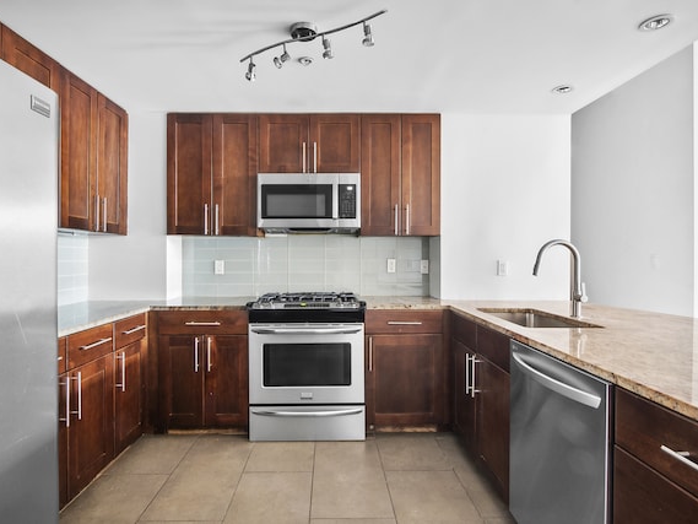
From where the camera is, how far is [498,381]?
6.55 feet

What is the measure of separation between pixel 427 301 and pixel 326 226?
90cm

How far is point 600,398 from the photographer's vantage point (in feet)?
3.91

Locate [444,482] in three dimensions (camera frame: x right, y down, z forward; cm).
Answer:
(50, 115, 220)

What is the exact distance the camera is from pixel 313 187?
296cm

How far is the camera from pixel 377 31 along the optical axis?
6.52 feet

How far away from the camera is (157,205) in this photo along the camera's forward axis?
3026 millimetres

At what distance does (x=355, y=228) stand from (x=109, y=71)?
1.81m

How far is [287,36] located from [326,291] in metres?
1.88

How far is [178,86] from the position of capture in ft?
8.44

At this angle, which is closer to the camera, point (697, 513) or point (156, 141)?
point (697, 513)

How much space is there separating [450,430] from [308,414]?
3.18ft

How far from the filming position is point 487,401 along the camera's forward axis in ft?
7.03

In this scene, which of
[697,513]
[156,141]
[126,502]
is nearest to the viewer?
[697,513]

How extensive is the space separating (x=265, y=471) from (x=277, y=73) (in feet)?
7.41

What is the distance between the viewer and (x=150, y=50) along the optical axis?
2135 millimetres

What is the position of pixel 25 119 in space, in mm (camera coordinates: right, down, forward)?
(-804, -353, 1014)

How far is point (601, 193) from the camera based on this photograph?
4.81 metres

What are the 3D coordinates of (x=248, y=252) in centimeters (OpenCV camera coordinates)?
(-81, -8, 335)

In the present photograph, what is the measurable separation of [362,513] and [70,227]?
7.07 ft

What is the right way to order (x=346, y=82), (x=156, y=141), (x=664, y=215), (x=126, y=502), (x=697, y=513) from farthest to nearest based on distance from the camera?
(x=664, y=215), (x=156, y=141), (x=346, y=82), (x=126, y=502), (x=697, y=513)

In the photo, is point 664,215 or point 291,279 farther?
point 664,215

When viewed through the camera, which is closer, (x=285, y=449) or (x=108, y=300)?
(x=285, y=449)
